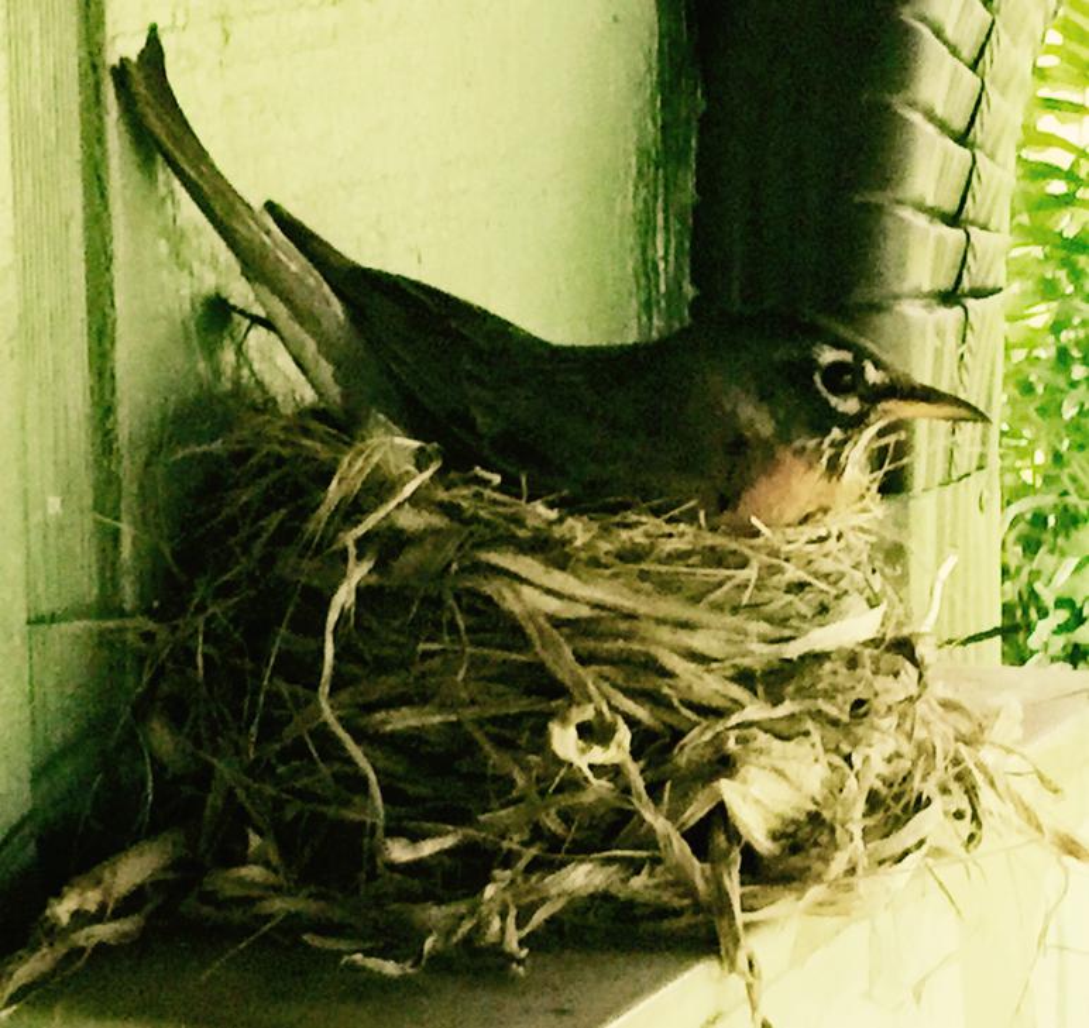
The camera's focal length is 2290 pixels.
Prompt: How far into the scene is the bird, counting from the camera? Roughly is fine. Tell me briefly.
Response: Roughly 551 millimetres from the viewpoint.

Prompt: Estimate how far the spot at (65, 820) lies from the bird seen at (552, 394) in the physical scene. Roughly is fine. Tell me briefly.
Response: I'd say 152 millimetres.

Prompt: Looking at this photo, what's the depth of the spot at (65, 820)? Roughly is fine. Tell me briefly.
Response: Close to 506 millimetres.

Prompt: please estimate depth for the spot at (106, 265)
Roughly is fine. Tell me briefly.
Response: Maybe 517 millimetres.

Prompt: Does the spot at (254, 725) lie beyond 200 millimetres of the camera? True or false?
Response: True.

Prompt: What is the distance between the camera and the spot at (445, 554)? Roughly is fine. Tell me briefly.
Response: Approximately 495 millimetres.

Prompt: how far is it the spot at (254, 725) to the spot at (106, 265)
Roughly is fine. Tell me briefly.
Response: Straight line: 111 millimetres.

